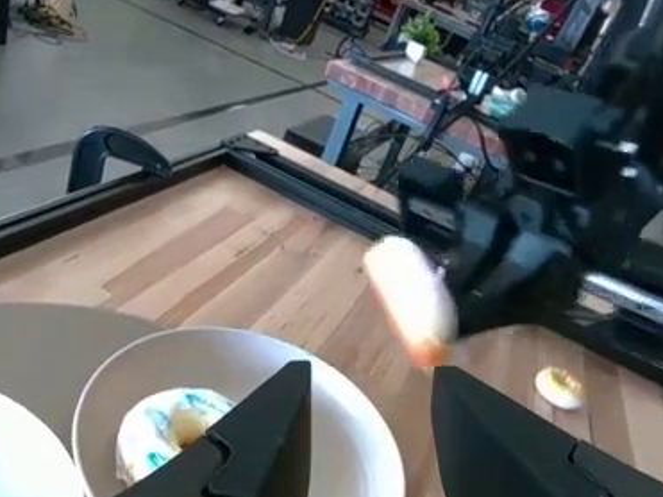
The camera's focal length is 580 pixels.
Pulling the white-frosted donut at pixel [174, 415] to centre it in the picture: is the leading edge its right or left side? right
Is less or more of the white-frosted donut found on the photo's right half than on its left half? less
